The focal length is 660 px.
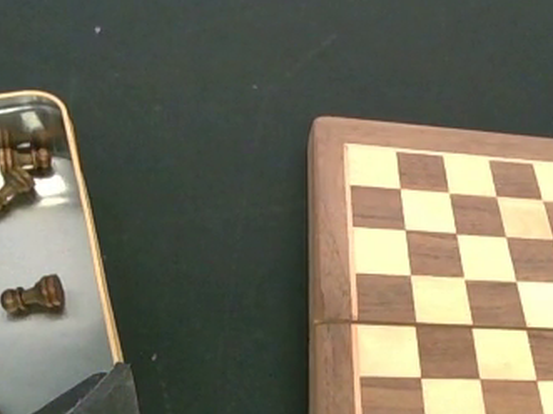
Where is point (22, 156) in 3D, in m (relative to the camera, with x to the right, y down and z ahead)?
(-0.142, -0.029, 0.386)

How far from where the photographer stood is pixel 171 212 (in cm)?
39.1

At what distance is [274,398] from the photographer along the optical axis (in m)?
0.332

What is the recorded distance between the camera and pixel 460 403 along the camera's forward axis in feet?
1.020

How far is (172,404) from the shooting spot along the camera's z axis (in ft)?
1.071

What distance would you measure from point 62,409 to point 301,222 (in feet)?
1.039

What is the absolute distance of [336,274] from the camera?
34.7 cm

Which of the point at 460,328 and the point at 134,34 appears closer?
the point at 460,328

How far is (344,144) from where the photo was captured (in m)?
0.403

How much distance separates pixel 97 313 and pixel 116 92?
0.161 meters

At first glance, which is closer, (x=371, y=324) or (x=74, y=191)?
(x=371, y=324)

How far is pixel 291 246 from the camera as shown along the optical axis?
38.5 cm

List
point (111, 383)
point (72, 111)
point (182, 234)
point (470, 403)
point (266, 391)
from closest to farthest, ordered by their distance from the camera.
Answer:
point (111, 383) → point (470, 403) → point (266, 391) → point (182, 234) → point (72, 111)

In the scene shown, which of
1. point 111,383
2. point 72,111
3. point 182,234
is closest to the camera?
point 111,383

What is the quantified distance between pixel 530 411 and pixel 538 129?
0.227 metres

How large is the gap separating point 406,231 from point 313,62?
17.0 cm

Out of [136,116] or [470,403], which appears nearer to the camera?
[470,403]

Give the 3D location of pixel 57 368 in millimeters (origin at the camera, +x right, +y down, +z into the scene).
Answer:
(-104, 77, 331)

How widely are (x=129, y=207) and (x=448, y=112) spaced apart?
230 millimetres

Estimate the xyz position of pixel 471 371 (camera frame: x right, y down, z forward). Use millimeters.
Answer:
(98, 82, 321)

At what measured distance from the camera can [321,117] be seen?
1.359 feet

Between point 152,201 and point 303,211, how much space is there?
89 mm

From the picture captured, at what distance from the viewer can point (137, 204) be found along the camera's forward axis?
392mm
